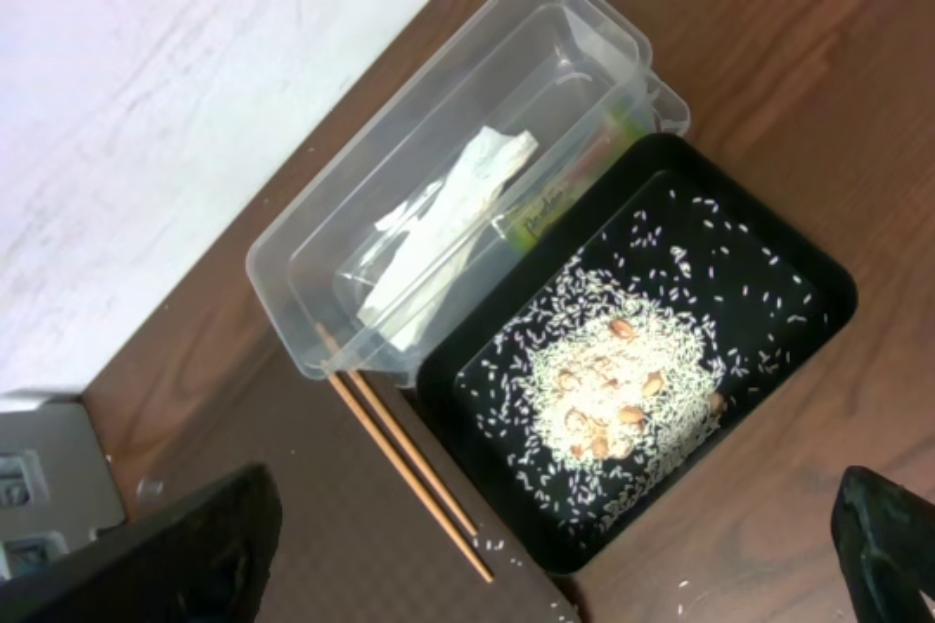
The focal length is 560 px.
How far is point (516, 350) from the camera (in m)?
0.442
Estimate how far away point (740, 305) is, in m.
0.389
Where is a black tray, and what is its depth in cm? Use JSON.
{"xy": [780, 282], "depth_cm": 38.3}
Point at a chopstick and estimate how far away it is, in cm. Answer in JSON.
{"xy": [355, 407], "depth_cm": 48.3}
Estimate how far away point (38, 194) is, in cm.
45.9
